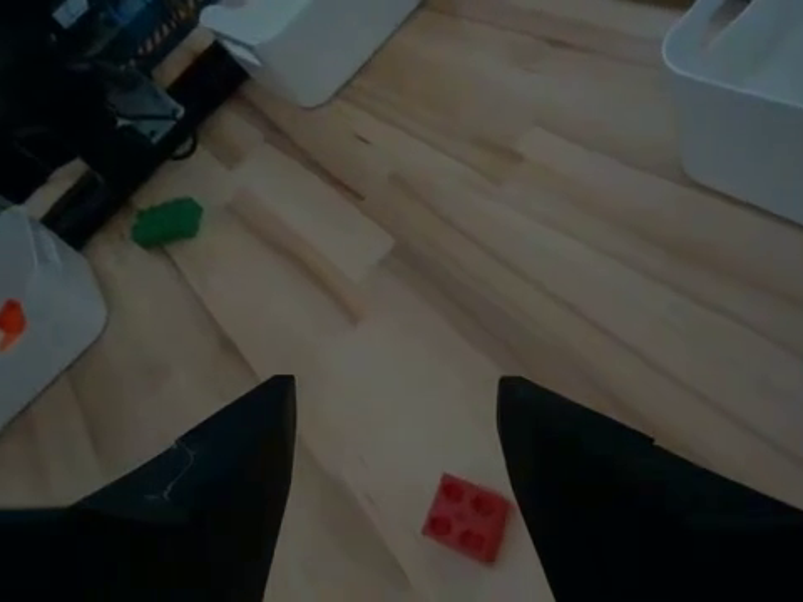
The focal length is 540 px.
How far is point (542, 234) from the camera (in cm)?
32.6
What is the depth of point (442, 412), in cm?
30.4
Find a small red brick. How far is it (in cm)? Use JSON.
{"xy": [465, 514], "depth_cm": 25.4}
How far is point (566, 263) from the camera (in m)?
0.311
